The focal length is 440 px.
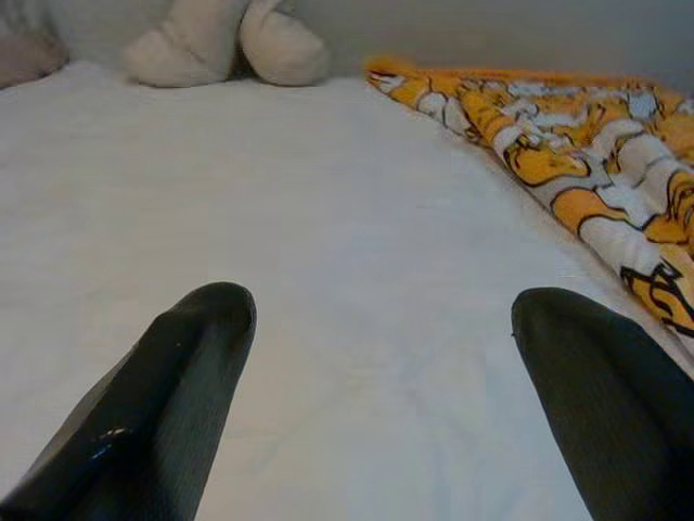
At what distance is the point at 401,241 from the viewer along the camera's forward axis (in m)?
0.467

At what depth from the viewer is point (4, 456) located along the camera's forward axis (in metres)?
0.250

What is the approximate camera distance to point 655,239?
43.2 centimetres

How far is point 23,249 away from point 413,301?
1.229ft

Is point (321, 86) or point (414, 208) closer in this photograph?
point (414, 208)

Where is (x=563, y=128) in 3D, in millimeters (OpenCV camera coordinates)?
(380, -246, 794)

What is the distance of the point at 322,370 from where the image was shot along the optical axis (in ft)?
1.030

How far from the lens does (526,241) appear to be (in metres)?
0.474

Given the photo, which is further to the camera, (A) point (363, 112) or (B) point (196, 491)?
(A) point (363, 112)

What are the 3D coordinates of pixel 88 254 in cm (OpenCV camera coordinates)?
(-25.4, -1.0, 42.1)

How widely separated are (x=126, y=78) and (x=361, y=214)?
0.859 meters

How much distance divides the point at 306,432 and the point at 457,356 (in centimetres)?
12.6

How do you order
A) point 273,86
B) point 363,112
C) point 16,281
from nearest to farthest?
point 16,281, point 363,112, point 273,86

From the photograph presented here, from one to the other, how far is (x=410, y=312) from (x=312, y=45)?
0.858 metres

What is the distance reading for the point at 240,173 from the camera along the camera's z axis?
60.1 centimetres

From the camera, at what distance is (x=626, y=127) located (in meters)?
0.664

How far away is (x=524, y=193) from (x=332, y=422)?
0.424 meters

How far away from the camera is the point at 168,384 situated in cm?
6.3

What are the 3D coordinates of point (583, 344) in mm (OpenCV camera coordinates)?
(40, 14, 77)

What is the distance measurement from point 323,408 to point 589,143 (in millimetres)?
666

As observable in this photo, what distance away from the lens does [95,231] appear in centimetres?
45.7

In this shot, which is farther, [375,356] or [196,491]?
[375,356]

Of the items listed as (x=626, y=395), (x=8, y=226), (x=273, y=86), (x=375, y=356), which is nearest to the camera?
(x=626, y=395)
